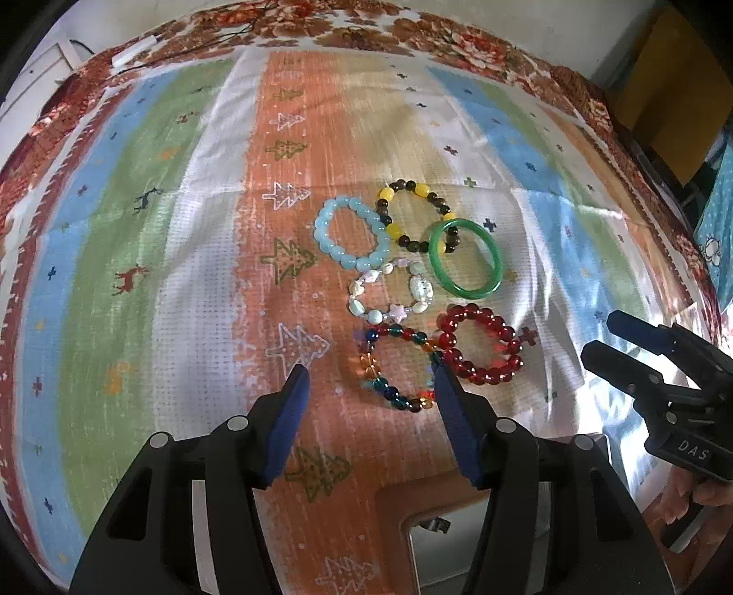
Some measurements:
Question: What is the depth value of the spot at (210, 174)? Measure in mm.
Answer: 218 mm

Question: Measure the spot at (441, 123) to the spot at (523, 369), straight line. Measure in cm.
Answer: 32.3 cm

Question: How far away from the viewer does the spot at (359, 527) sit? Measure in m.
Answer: 0.137 m

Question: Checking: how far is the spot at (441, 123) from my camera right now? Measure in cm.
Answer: 32.0 cm

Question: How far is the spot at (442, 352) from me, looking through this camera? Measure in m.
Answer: 0.197 m

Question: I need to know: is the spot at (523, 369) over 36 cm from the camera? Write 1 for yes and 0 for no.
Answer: 0

